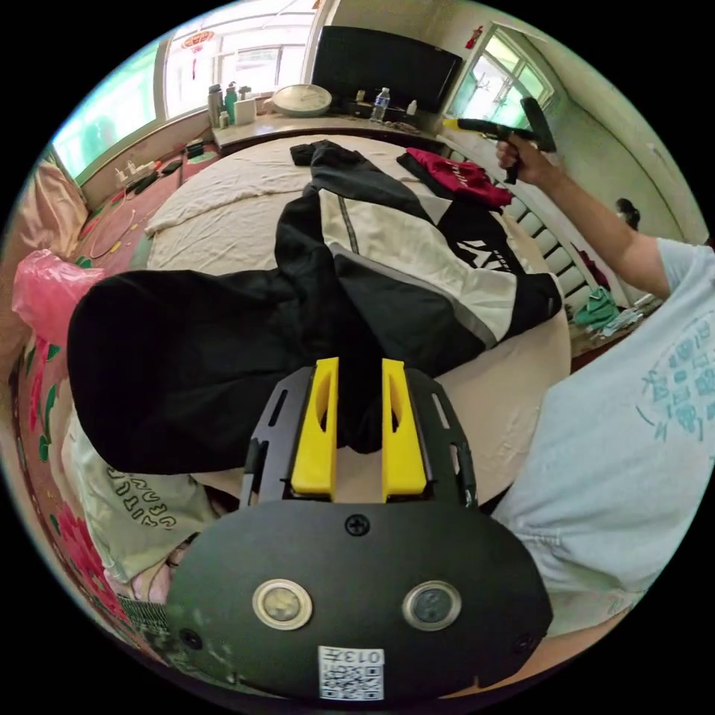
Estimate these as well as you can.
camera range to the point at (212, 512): 21 centimetres.
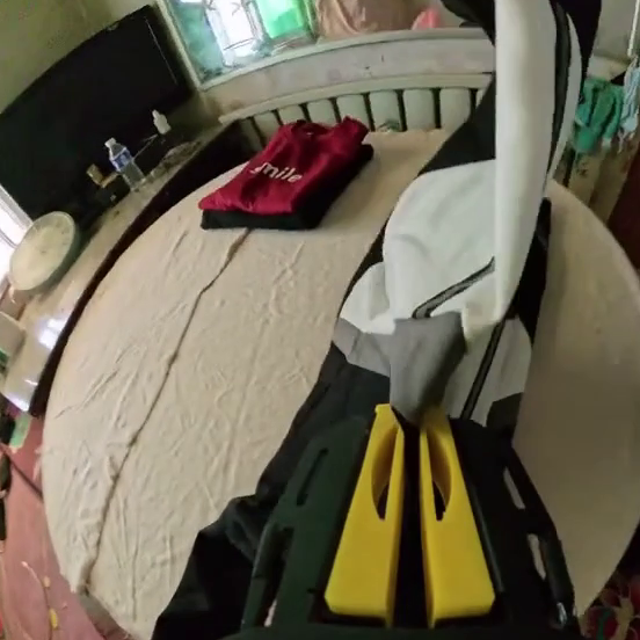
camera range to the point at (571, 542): 22 centimetres.
